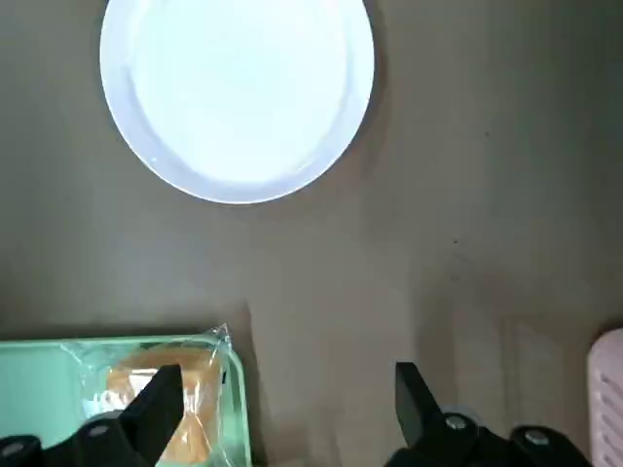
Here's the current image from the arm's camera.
| the white plate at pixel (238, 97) alignment move from the tool axis | 5 cm to the left and 14 cm up |
| left/right shift for the tray at pixel (40, 388) | 22 cm to the left |
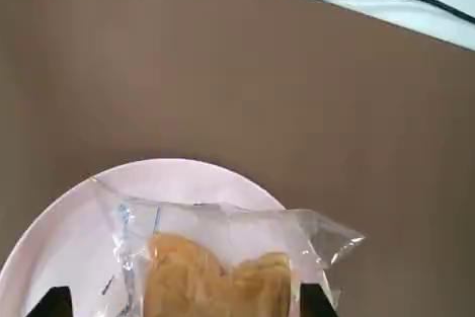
| left/right shift for the white plate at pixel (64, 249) | 8 cm to the left |
